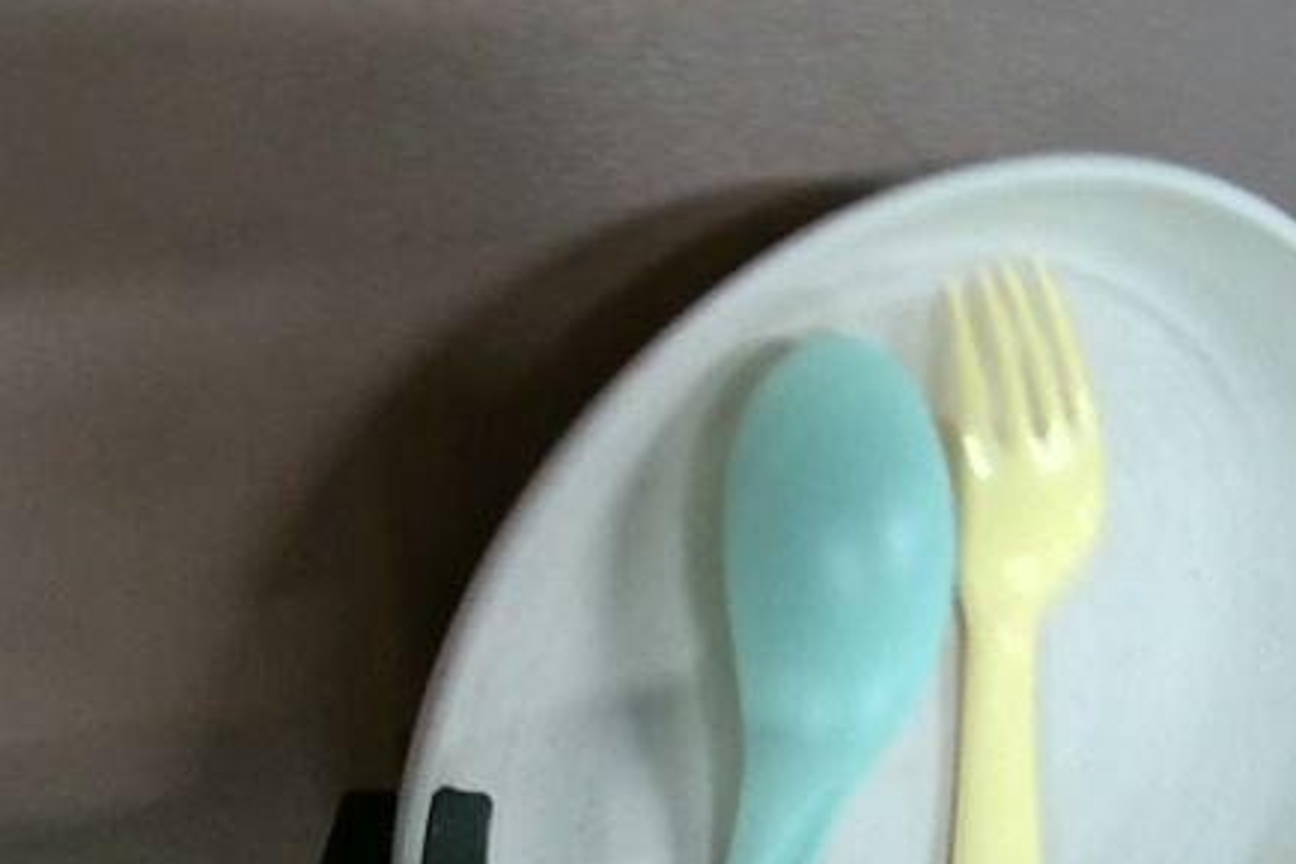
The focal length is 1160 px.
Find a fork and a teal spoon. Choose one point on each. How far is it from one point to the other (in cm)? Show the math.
Fork: pixel (1026, 448), depth ≈ 17.7 cm
Teal spoon: pixel (841, 534), depth ≈ 15.6 cm
Offset across the image ≈ 3.7 cm
Depth offset = 17.7 - 15.6 = 2.1 cm
Straight-line distance = sqrt(offset across the image^2 + depth offset^2) = sqrt(3.7^2 + 2.1^2) = 4.3 cm
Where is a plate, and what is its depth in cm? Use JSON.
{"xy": [1231, 692], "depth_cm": 21.4}
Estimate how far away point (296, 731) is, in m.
0.153
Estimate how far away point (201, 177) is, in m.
0.130
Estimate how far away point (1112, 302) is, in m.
0.180
